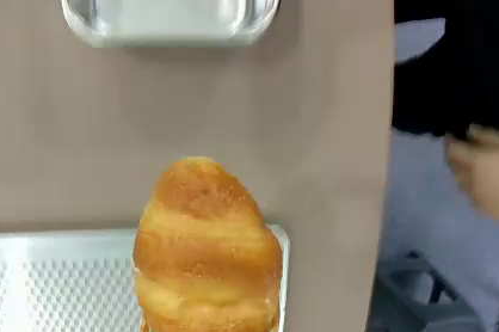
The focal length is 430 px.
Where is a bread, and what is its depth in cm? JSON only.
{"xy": [208, 252], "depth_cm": 11.1}
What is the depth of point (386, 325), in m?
1.065
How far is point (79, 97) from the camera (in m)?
0.285
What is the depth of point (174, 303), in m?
0.112
